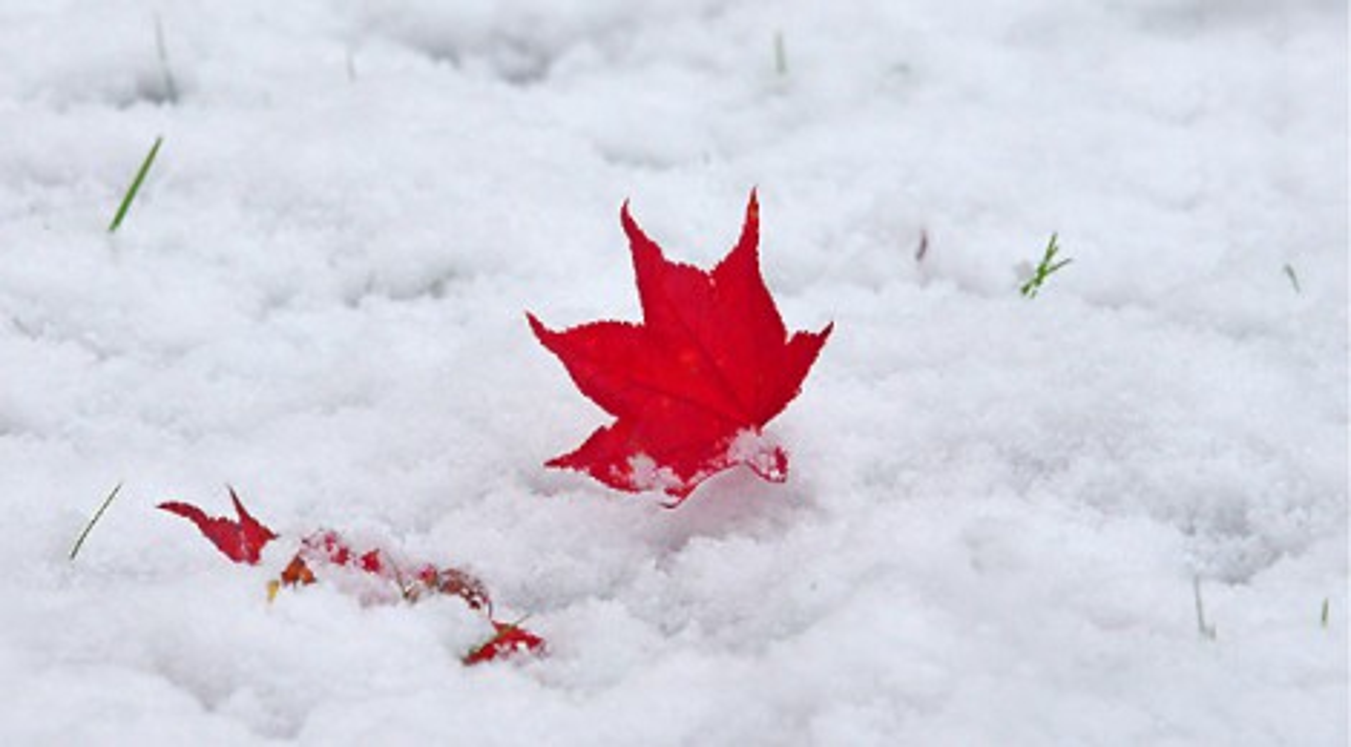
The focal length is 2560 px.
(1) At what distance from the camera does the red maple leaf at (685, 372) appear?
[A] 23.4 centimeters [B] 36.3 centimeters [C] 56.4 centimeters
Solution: [C] 56.4 centimeters
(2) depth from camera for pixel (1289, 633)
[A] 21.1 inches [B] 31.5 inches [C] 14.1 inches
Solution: [A] 21.1 inches
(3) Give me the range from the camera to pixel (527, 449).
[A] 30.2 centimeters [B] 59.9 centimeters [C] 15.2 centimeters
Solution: [B] 59.9 centimeters
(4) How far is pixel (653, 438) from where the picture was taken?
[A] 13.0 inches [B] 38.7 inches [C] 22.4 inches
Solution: [C] 22.4 inches
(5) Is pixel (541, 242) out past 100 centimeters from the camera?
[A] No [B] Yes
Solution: [A] No
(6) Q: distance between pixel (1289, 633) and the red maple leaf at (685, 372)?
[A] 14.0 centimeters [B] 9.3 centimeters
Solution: [A] 14.0 centimeters
